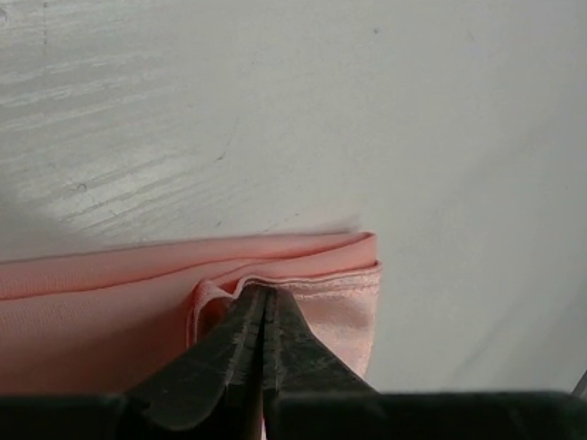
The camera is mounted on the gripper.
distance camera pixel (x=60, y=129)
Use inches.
Roughly 4.2 inches.
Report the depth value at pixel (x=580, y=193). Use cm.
Roughly 37.6 centimetres.
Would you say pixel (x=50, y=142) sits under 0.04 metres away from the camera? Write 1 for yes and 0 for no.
0
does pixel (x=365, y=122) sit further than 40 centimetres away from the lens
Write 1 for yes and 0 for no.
0
